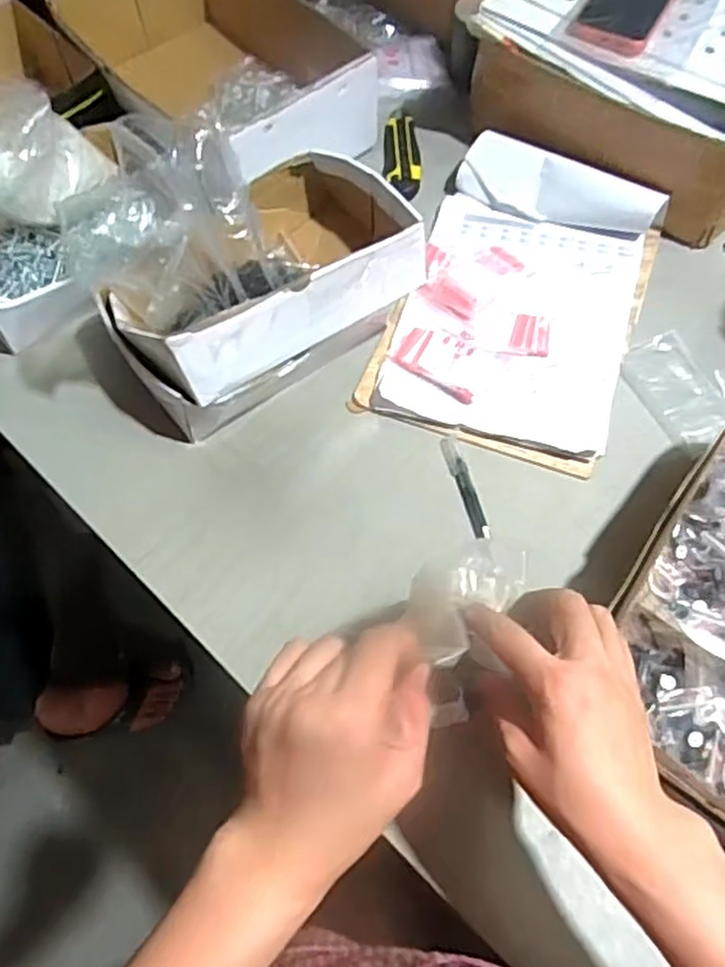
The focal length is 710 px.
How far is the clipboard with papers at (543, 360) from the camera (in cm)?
68.6
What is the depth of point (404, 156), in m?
0.80
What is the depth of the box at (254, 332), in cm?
62.6
